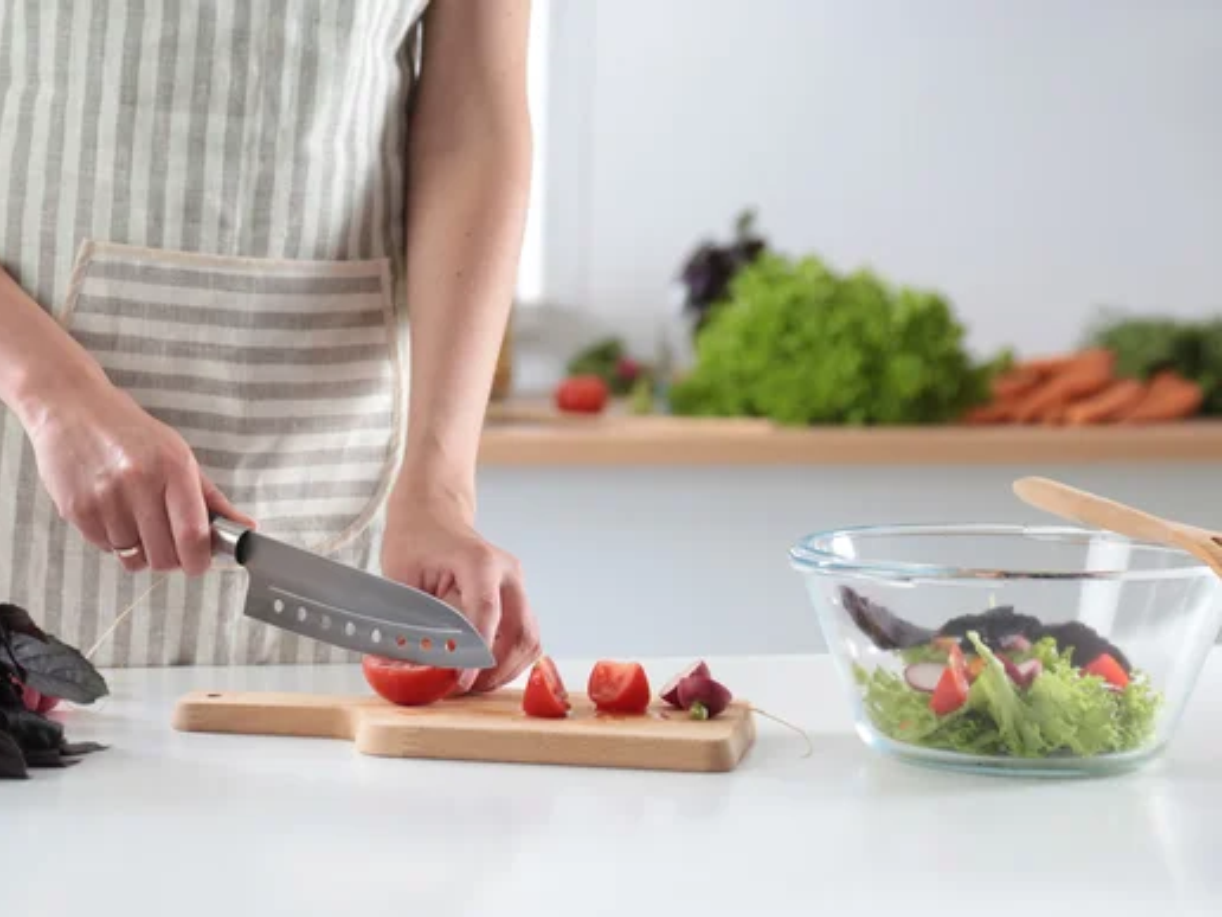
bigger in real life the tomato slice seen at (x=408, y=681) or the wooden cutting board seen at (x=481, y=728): The wooden cutting board
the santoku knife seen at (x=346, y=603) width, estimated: 0.04 meters
